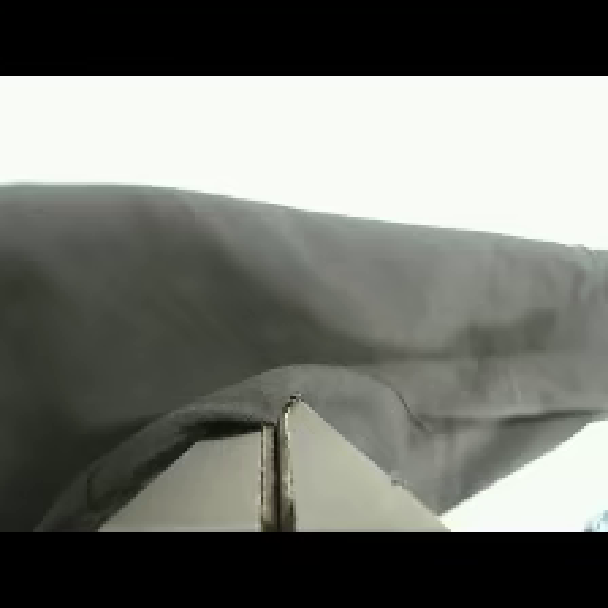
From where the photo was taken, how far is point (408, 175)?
306 mm

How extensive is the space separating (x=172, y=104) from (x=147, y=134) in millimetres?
13

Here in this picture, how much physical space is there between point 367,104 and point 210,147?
85mm

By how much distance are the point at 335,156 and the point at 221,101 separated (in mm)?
63

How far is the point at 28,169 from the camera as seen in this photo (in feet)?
0.602

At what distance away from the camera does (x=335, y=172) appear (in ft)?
0.892

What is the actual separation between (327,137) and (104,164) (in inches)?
3.94

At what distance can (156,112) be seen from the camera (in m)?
0.206

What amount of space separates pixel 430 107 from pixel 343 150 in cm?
6.2

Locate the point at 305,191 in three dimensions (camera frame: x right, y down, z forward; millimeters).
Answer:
(9, -50, 263)

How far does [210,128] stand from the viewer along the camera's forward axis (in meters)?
0.222

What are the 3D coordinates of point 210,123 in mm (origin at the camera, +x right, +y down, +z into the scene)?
(-25, -65, 222)

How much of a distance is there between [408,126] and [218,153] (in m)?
0.110

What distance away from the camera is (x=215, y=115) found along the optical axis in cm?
22.3

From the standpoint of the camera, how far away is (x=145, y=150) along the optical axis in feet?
0.681

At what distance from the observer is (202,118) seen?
219mm

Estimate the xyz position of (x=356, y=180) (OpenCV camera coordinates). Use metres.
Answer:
(0.032, -0.058, 0.282)

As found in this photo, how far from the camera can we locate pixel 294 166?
0.835ft
